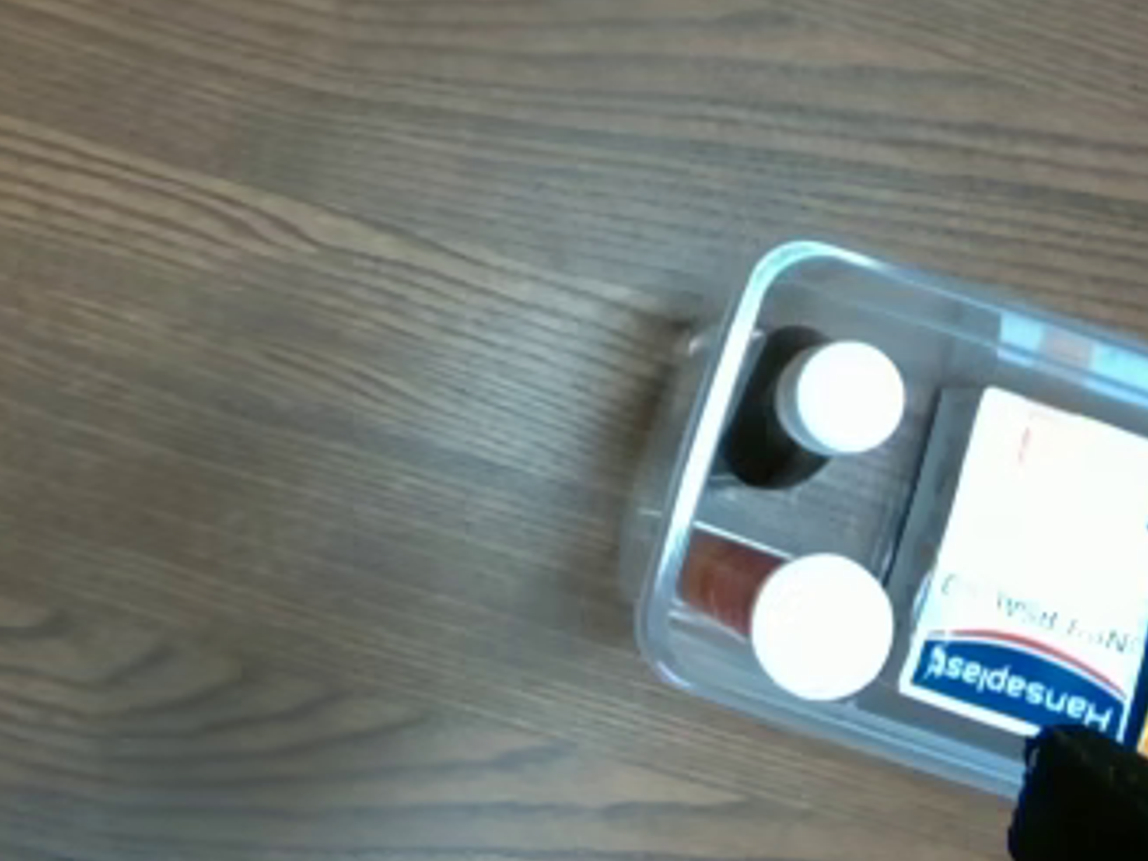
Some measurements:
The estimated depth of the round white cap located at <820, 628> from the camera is 10.7 inches.
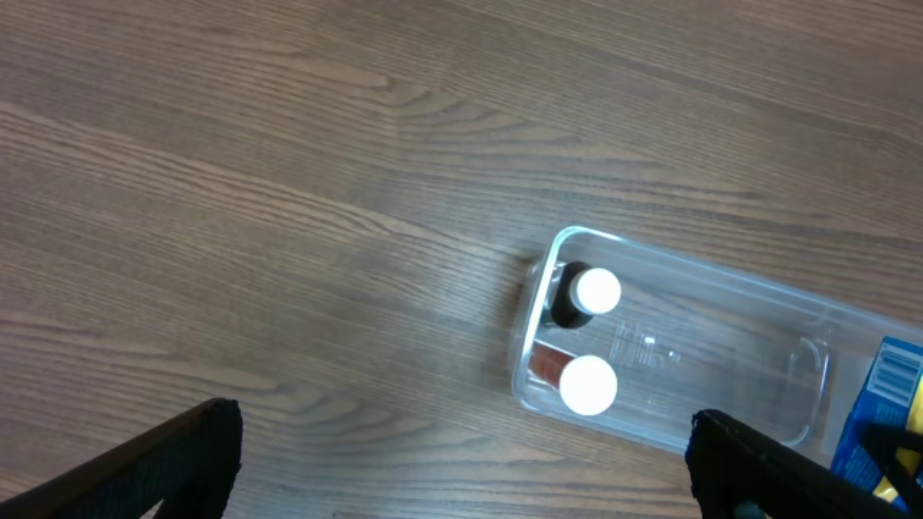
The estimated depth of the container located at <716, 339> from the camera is 16.9 inches.
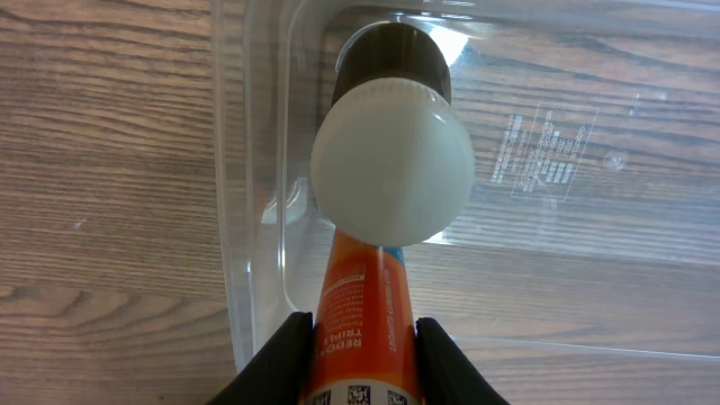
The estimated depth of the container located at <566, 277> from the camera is 8.5 inches.
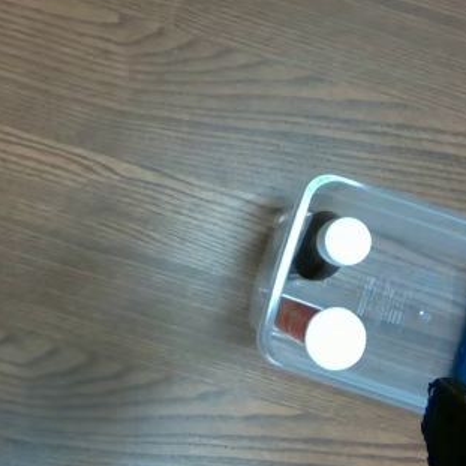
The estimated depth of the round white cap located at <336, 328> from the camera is 10.7 inches.
